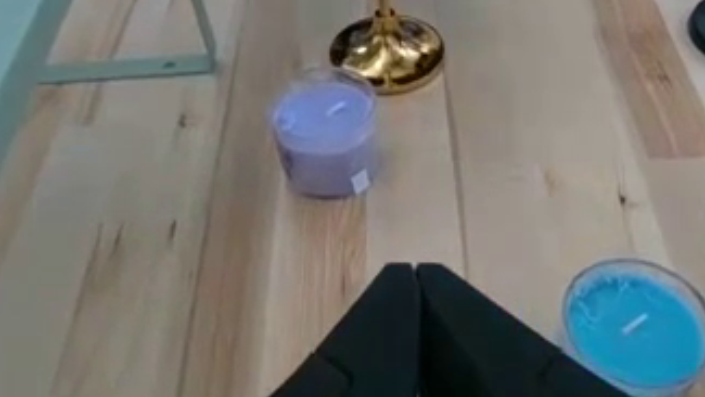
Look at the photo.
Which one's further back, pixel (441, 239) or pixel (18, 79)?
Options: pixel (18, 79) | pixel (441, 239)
pixel (441, 239)

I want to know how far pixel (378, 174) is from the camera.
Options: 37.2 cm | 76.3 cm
37.2 cm

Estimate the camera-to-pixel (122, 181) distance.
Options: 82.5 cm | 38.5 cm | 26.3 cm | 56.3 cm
38.5 cm

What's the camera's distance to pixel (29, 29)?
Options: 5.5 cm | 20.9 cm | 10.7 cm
20.9 cm

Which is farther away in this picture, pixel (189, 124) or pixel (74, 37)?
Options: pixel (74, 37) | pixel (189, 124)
pixel (74, 37)

